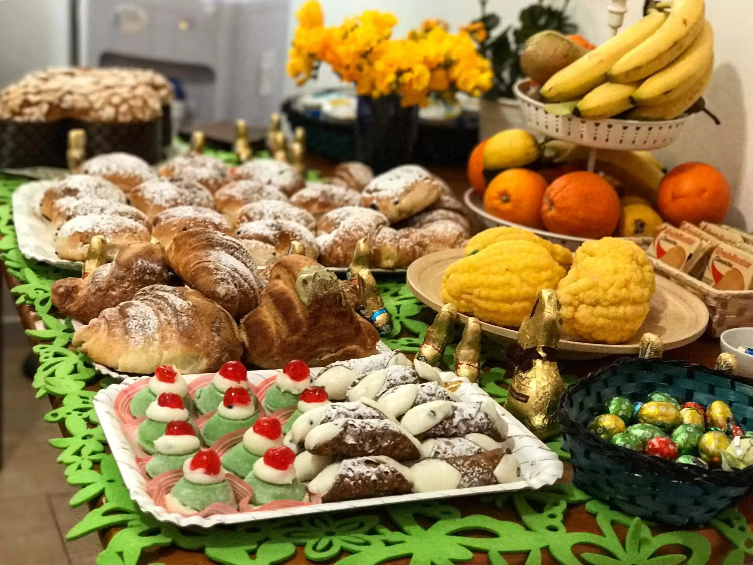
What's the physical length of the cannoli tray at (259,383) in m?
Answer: That's around 0.36 meters.
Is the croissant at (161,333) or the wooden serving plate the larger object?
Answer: The wooden serving plate, in real size.
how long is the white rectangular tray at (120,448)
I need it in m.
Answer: Looks like 0.36 meters.
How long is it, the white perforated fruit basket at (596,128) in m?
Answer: It's about 0.18 meters long.
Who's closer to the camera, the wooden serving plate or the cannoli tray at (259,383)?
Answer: That would be the cannoli tray.
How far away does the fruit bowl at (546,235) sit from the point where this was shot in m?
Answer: About 1.51 meters.
